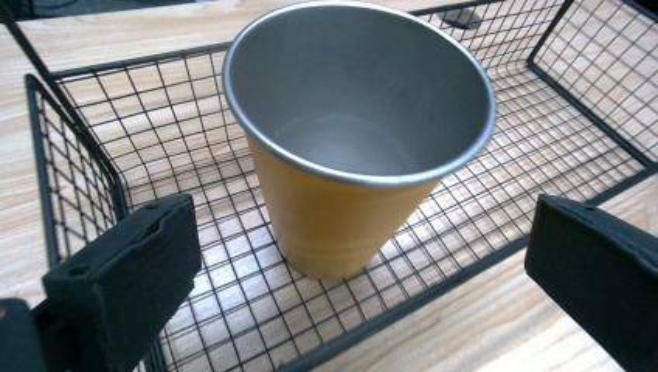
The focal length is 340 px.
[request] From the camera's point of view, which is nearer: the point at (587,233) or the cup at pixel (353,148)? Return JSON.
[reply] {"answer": "point at (587,233)"}
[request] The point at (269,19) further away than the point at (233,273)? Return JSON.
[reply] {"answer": false}
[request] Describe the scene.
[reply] An empty metal cup with a yellow-orange outside and a grey inside stands upright in a black wire mesh basket. The basket sits on a light wood-grain surface. Two dark gripper fingers are visible, one on each side of the view.
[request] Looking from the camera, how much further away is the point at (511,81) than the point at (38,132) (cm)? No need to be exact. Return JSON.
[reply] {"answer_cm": 18}
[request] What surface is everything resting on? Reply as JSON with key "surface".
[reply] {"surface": "light wood-grain tabletop"}
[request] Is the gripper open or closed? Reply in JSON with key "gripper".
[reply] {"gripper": "open"}
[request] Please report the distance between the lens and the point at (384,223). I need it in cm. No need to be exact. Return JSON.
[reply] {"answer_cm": 11}
